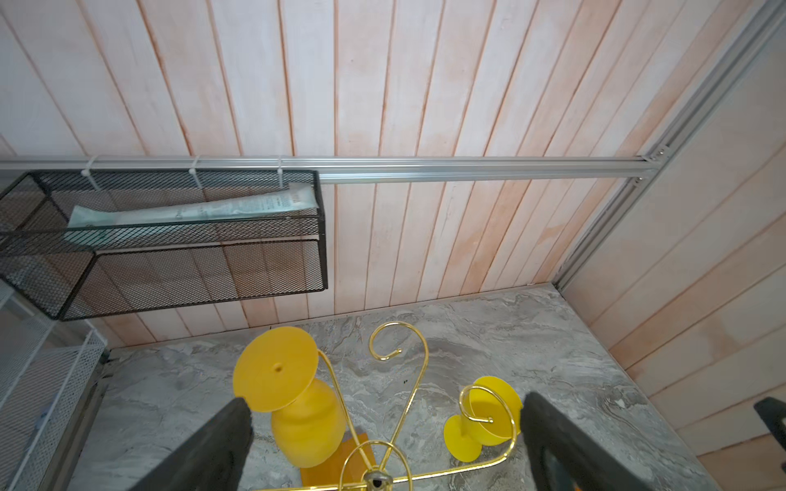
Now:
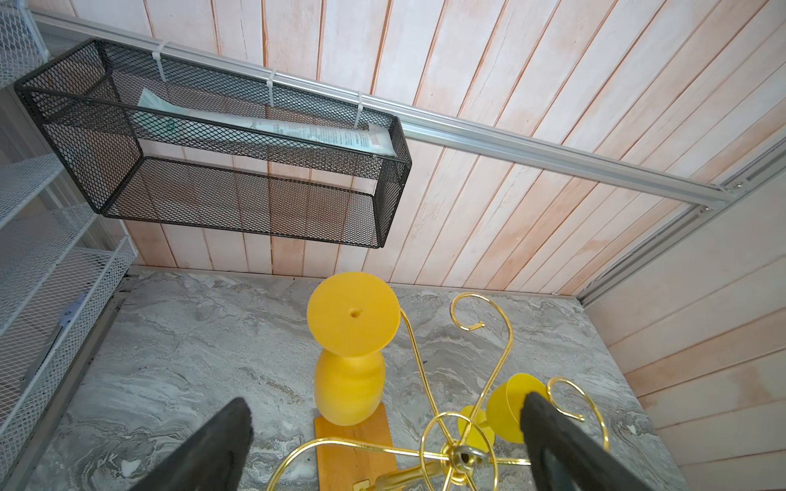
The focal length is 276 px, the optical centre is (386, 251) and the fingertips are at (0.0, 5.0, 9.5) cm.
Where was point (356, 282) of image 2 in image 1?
[278, 337]
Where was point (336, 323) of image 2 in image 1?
[261, 381]
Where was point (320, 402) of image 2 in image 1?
[283, 450]
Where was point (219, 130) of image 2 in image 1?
[145, 229]
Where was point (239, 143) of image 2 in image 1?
[171, 233]
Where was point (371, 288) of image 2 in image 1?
[291, 340]
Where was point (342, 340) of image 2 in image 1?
[264, 397]
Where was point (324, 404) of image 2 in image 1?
[286, 452]
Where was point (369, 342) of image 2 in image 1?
[289, 393]
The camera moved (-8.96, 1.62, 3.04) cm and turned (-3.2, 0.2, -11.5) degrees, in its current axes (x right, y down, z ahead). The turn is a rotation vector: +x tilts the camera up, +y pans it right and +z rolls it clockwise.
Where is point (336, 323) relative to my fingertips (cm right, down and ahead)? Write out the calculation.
Match in image 1: (261, 381)
Lens distortion: small
With the camera's turn undone = (261, 381) rotated by (3.2, -0.2, 11.5) degrees = (241, 336)
Disparity in x = 241 - 336 = -95 px
Pixels from centre = 241 - 386 = -145 px
Depth = (focal length × move right - pixels from centre × move ahead) / disparity = (276 × (-8.96) - (-145) × 3.04) / (-95) = (-2472.96 - (-440.8)) / (-95) = -2032.16 / (-95) = 21.4 cm
Right of the camera ≈ -3.8 cm
Down from the camera ≈ 5.3 cm
From the fingertips = (right, down, depth) - fingertips = (-3.8, 5.3, 21.4) - (0.0, 5.0, 9.5) = (-3.8, 0.3, 11.9) cm
If I closed now, would that point be between the fingertips? no
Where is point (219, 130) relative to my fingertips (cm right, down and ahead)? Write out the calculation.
Match in image 1: (145, 229)
Lens distortion: small
With the camera's turn undone = (145, 229) rotated by (3.2, -0.2, 11.5) degrees = (152, 165)
Disparity in x = 152 - 219 = -67 px
Pixels from centre = 152 - 386 = -234 px
Depth = (focal length × move right - pixels from centre × move ahead) / disparity = (276 × (-8.96) - (-234) × 3.04) / (-67) = (-2472.96 - (-711.36)) / (-67) = -1761.6 / (-67) = 26.3 cm
Right of the camera ≈ -15.9 cm
Down from the camera ≈ -10.8 cm
From the fingertips = (right, down, depth) - fingertips = (-15.9, -10.8, 26.3) - (0.0, 5.0, 9.5) = (-15.9, -15.8, 16.8) cm
If I closed now, would that point be between the fingertips? no
